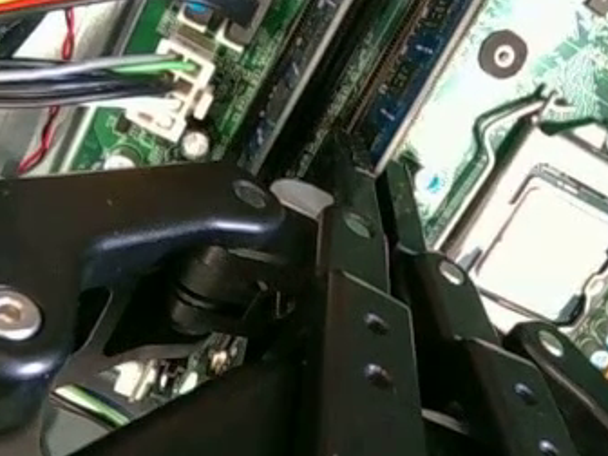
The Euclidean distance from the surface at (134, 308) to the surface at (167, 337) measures 0.7 cm.
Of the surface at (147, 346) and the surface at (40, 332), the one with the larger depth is the surface at (147, 346).
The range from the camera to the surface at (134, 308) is 11.0 cm.
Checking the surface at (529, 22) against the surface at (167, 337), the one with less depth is the surface at (167, 337).
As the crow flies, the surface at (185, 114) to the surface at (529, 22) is 8.5 cm.
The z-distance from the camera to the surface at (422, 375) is 11.3 cm.
